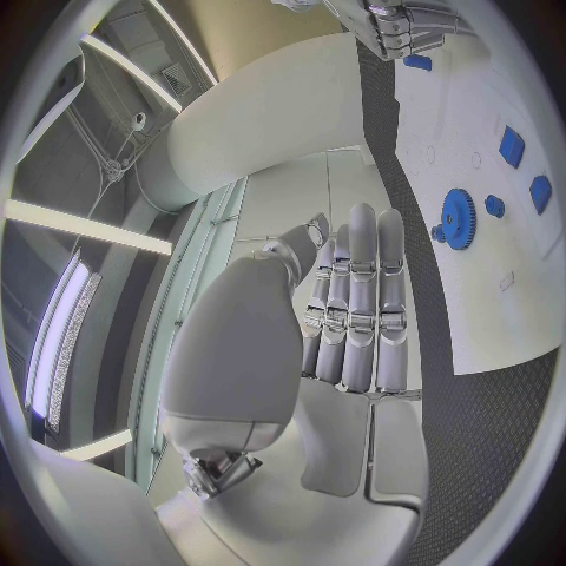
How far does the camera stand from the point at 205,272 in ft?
5.42

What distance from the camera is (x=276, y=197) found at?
57.25 inches

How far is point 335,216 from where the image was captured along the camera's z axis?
1150 millimetres

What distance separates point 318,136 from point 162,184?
62.59 inches

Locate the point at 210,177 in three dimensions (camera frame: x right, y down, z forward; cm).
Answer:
(-74.0, -84.0, 134.9)

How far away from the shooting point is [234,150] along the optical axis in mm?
1137

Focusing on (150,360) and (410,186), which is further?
(150,360)

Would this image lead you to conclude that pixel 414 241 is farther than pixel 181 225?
No

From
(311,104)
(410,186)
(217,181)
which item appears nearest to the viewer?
(410,186)

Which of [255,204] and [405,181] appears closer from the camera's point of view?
[405,181]

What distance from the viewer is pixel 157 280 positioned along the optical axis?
1200 mm

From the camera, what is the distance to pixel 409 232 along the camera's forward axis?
0.29 m

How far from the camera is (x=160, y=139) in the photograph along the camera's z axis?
3.145ft

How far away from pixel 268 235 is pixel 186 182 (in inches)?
39.99

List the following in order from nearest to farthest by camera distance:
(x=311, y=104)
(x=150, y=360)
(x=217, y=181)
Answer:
(x=311, y=104) → (x=150, y=360) → (x=217, y=181)

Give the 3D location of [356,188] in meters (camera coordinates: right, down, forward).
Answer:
(0.594, -0.649, 1.189)

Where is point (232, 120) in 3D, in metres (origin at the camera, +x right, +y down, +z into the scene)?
(-0.397, -0.978, 0.929)

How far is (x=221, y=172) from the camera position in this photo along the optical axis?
131.8 cm

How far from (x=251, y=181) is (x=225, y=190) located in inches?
29.19

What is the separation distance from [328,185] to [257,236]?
0.72m

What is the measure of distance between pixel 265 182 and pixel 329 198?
0.76 meters

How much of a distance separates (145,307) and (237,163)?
1312 mm

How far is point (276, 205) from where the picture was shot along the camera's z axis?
1409 millimetres
